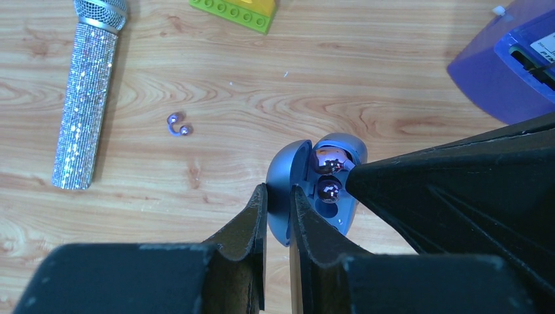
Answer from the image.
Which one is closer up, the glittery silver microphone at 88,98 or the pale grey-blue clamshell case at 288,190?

The pale grey-blue clamshell case.

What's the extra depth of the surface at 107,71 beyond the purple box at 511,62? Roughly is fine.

9 cm.

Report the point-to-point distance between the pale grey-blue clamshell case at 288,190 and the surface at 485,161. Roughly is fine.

8 cm.

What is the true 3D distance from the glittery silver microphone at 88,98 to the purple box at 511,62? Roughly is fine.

41 cm.

